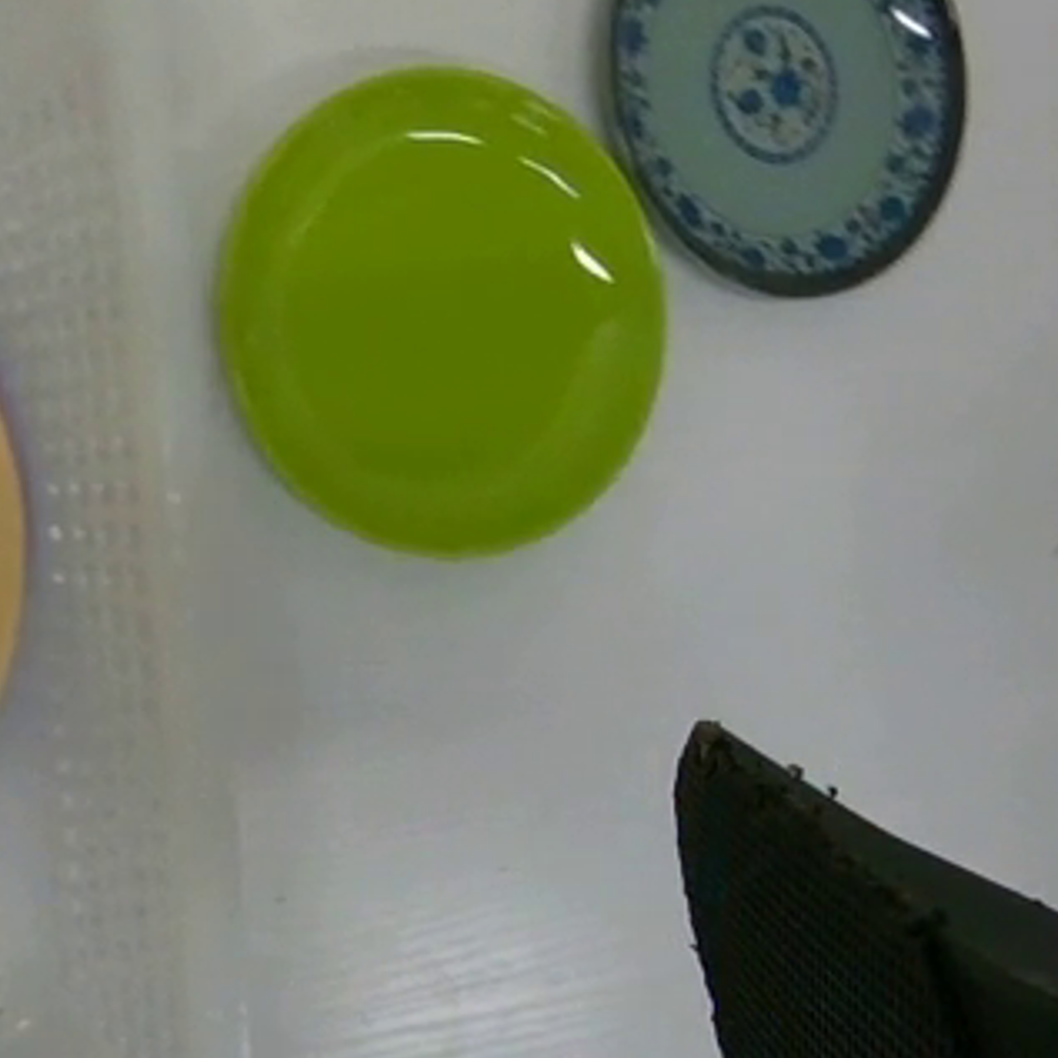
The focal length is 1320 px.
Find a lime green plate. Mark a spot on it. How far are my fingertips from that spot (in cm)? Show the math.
Where the fingertips would meet: at (300, 743), depth ≈ 14.9 cm
Lime green plate: at (438, 275), depth ≈ 41.8 cm
Forward = object depth - fingertip depth = 41.8 - 14.9 = 26.9 cm
Right of the fingertips ≈ 3.3 cm
Down from the fingertips ≈ -11.9 cm
Distance = √(forward² + right² + down²) = √(26.9² + 3.3² + (-11.9)²) = 29.6 cm
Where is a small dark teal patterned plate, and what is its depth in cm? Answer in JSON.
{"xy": [789, 41], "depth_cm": 46.0}
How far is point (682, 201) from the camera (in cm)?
44.6
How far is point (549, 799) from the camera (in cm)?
44.9
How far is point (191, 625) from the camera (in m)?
0.30
